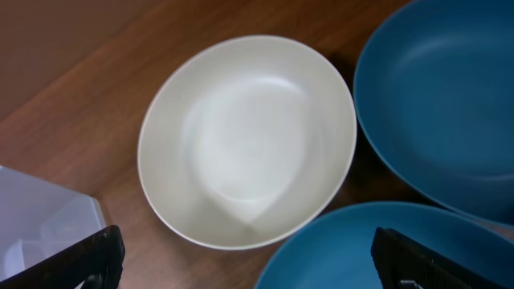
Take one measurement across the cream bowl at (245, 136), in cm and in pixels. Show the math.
Actual span ≈ 19.9 cm
Opposite edges: (151, 206), (342, 78)
Span in pixels = √((342 - 151)² + (206 - 78)²) = 230 px
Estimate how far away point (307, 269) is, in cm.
21.2
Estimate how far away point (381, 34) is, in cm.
23.2
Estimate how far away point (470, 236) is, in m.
0.169
